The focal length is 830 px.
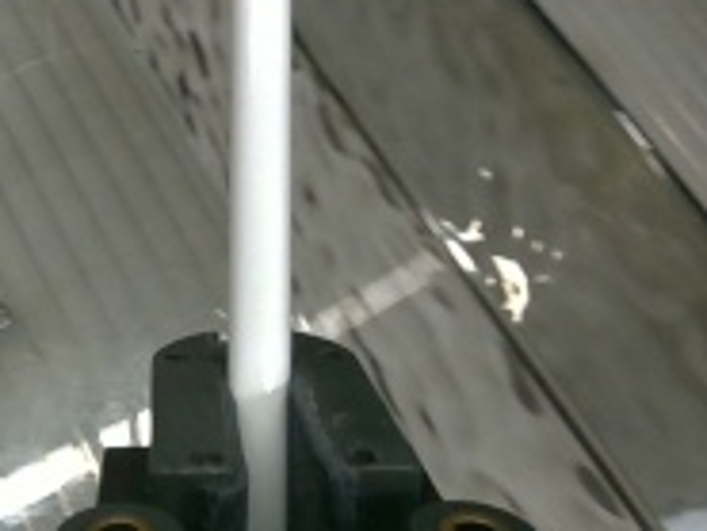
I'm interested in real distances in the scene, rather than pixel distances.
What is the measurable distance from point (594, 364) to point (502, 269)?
3.5 centimetres

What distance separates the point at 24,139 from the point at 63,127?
12 millimetres

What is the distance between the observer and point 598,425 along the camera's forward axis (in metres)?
0.230

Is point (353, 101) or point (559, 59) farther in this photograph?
point (353, 101)

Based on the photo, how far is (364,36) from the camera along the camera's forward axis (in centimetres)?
25.2

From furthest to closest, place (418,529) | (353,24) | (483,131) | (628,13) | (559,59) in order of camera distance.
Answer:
1. (628,13)
2. (353,24)
3. (483,131)
4. (559,59)
5. (418,529)

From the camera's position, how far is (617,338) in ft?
0.699

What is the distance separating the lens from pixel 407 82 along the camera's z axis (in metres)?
0.244

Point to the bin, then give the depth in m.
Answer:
(552, 231), 0.218 m

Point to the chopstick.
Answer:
[257, 173]

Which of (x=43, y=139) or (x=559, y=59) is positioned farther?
(x=43, y=139)

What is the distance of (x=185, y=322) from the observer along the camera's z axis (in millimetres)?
219

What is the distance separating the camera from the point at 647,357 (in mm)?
208

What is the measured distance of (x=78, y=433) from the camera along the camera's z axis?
0.644ft

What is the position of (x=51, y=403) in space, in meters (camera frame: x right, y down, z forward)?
(-0.076, 0.034, 0.198)

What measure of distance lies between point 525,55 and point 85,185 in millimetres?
118

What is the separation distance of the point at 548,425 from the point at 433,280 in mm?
51

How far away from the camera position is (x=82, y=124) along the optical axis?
0.785ft

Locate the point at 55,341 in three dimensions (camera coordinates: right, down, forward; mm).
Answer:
(-77, 20, 206)
